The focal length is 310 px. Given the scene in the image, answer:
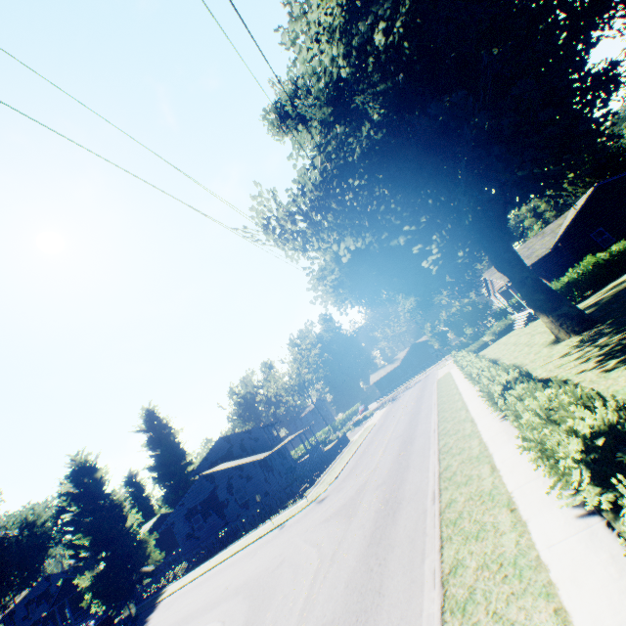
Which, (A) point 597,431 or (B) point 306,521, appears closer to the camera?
(A) point 597,431

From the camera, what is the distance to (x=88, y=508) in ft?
102

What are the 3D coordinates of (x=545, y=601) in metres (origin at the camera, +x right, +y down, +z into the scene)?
(3.31, 4.10, 4.46)

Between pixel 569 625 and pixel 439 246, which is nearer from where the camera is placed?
pixel 569 625

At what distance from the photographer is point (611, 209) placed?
88.7ft

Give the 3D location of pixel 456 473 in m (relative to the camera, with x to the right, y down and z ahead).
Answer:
(4.67, 5.25, 10.21)

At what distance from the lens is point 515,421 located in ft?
32.2

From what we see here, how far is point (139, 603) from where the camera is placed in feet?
94.9

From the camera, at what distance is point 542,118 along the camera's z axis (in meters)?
8.71

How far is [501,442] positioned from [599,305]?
15.2 metres

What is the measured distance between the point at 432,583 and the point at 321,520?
417 inches

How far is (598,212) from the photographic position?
2738 centimetres

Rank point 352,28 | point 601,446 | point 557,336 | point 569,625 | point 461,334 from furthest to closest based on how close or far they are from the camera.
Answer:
point 461,334 > point 557,336 > point 352,28 > point 601,446 > point 569,625

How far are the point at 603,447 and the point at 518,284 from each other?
585 inches

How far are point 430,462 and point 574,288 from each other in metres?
21.2

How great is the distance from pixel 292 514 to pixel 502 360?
18459 millimetres

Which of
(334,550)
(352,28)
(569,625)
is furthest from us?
(334,550)

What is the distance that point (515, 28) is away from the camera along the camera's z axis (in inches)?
571

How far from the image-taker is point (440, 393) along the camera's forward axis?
87.9 ft

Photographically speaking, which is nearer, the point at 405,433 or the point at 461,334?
the point at 405,433

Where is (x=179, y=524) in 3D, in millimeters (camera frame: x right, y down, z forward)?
(-13810, 21904, 32375)

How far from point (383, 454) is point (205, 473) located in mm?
21956

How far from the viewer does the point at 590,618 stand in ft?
12.8
